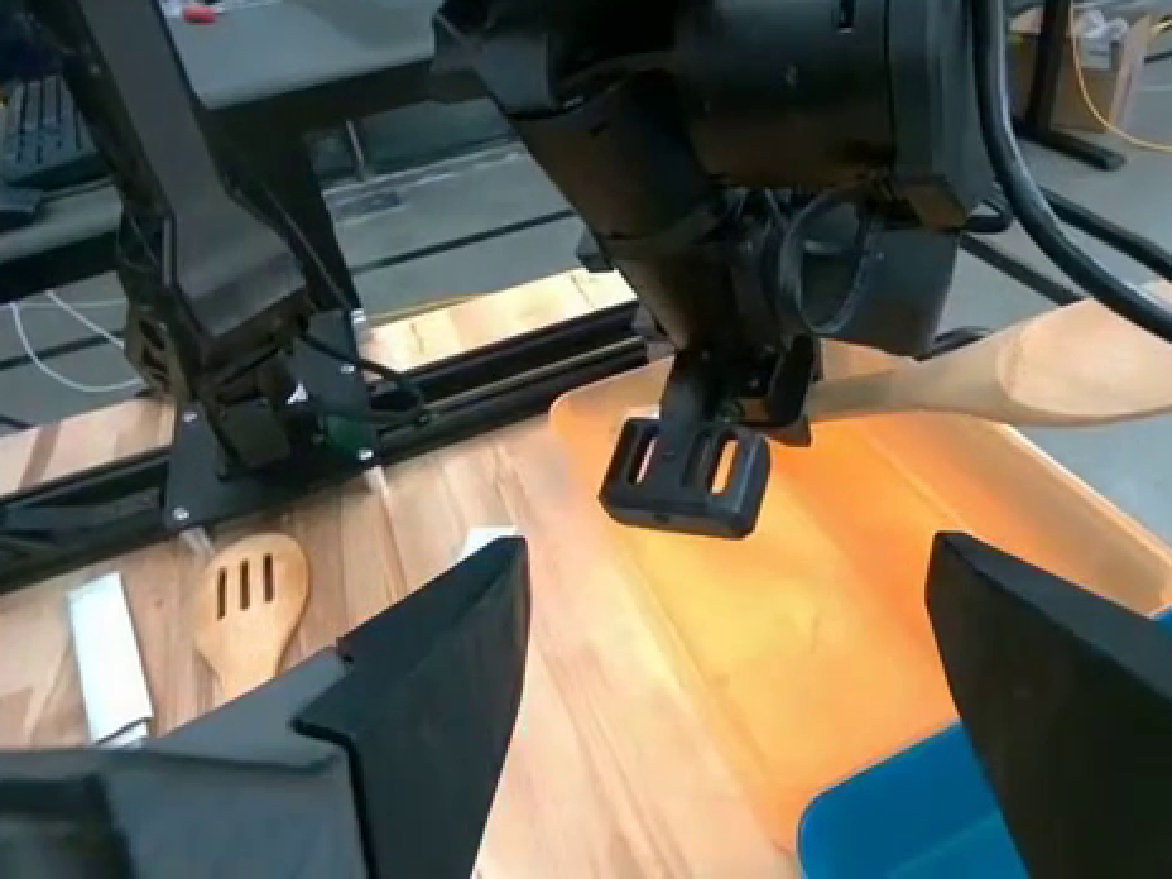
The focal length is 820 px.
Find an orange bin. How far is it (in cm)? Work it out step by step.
Pixel: (786, 609)
Endpoints: (687, 684), (1062, 470)
Size in the image = √((1062 - 687)² + (684 - 470)²) = 432 px
Real size ≈ 19.4 cm
Depth = focal length · real size / size in the image = 820 · 19.4 / 432 = 36.8 cm
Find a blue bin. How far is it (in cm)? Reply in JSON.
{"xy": [905, 824], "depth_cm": 28.3}
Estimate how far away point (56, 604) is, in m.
0.453
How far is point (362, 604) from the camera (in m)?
0.430
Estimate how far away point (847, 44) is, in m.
0.177
